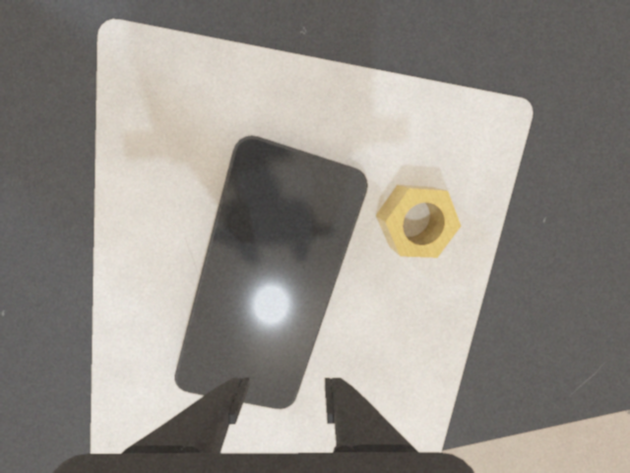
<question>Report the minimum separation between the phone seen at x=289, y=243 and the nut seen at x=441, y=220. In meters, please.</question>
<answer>About 0.01 meters</answer>
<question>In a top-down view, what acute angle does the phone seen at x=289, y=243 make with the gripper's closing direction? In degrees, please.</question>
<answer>About 73 deg</answer>
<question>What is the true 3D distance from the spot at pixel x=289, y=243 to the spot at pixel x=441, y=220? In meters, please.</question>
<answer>About 0.09 meters</answer>
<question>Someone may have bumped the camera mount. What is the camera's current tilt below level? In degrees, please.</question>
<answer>About 75 deg</answer>
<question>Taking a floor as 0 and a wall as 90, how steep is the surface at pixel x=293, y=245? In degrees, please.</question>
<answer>About 0 deg</answer>
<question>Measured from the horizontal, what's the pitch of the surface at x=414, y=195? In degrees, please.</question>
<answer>About 0 deg</answer>
